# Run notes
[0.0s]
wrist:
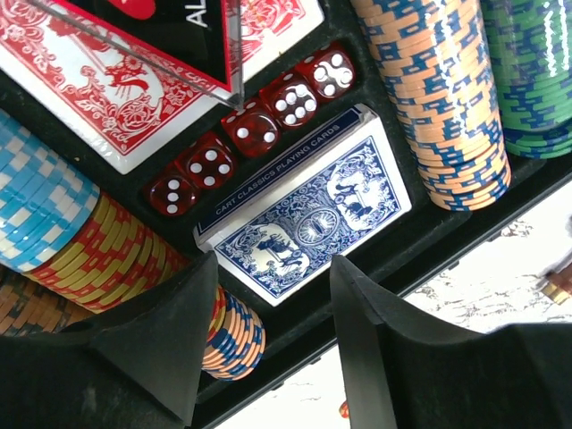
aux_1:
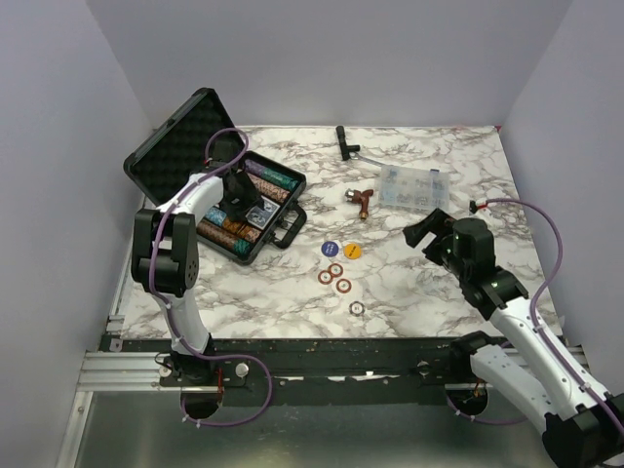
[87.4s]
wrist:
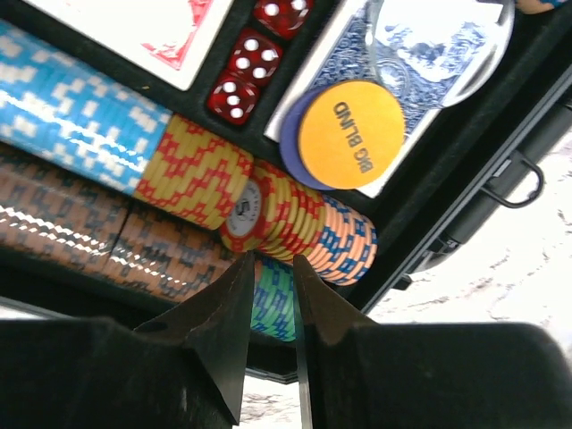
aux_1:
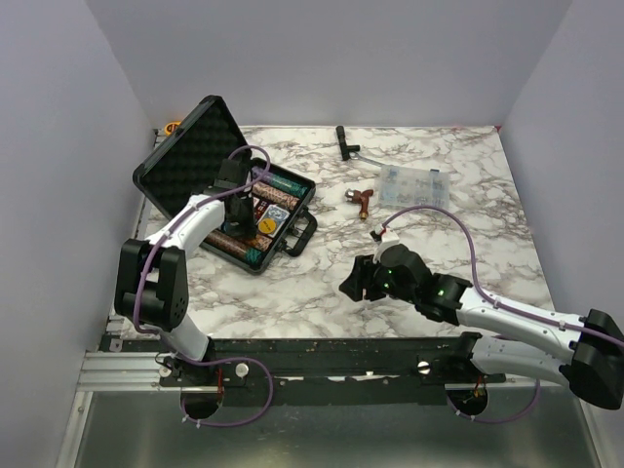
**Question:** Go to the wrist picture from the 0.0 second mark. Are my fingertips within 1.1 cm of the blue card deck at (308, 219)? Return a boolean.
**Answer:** False

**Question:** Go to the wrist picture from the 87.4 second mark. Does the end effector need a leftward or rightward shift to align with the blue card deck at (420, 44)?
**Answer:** Right

